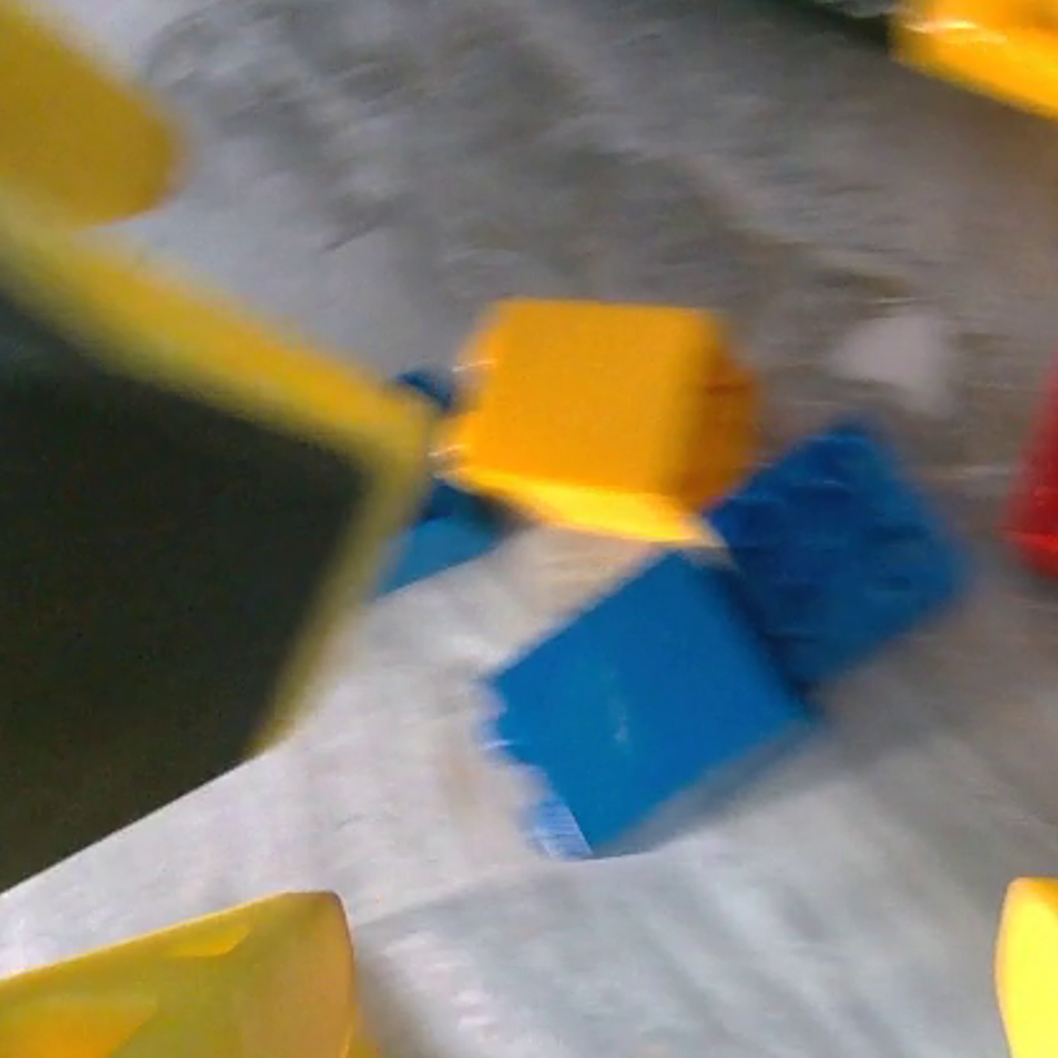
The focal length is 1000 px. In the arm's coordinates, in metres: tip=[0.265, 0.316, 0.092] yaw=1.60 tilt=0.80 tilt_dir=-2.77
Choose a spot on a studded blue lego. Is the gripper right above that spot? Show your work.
Studded blue lego: at (845, 555)
Where the gripper would land: (825, 903)
Gap right in the picture ≈ 0.012 m
Gap up in the picture ≈ 0.052 m
Picture right, in the arm's axes = (cos(yaw), sin(yaw)) = (cos(1.60), sin(1.60)) = (-0.029, 1.000)
Picture up, in the arm's axes = (-sin(yaw), cos(yaw)) = (-1.000, -0.029)
Move = gap right · picture right + gap up · picture up = 0.012 · (-0.029, 1.000) + 0.052 · (-1.000, -0.029) = (-0.052, 0.010) m
Goal = tip + move = (0.265, 0.316) + (-0.052, 0.010) = (0.213, 0.326) m
Length of the move = √((-0.052)² + 0.010²) = 0.053 m
Lined up (within 0.02 m)? 0.053 ≥ 0.02, so no
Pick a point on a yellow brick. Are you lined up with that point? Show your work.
Yellow brick: at (606, 418)
Where the gripper would land: (825, 903)
Gap right in the picture ≈ -0.023 m
Gap up in the picture ≈ 0.075 m
Picture right, in the arm's axes = (cos(yaw), sin(yaw)) = (cos(1.60), sin(1.60)) = (-0.029, 1.000)
Picture up, in the arm's axes = (-sin(yaw), cos(yaw)) = (-1.000, -0.029)
Move = gap right · picture right + gap up · picture up = -0.023 · (-0.029, 1.000) + 0.075 · (-1.000, -0.029) = (-0.074, -0.025) m
Goal = tip + move = (0.265, 0.316) + (-0.074, -0.025) = (0.191, 0.291) m
Length of the move = √((-0.074)² + (-0.025)²) = 0.078 m
Lined up (within 0.02 m)? 0.078 ≥ 0.02, so no
